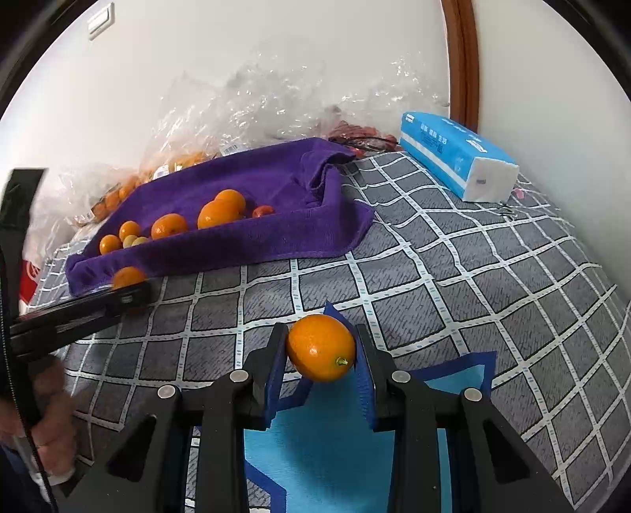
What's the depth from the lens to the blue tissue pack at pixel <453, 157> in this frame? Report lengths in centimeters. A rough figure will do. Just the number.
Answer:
21
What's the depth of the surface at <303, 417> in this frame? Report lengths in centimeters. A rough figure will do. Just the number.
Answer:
10
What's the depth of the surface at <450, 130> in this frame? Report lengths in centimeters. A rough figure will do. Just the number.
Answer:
22
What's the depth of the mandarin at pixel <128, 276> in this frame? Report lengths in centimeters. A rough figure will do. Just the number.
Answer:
16
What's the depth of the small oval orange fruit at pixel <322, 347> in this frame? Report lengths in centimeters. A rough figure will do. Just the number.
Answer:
10
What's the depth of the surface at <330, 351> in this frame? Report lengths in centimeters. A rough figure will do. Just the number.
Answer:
10
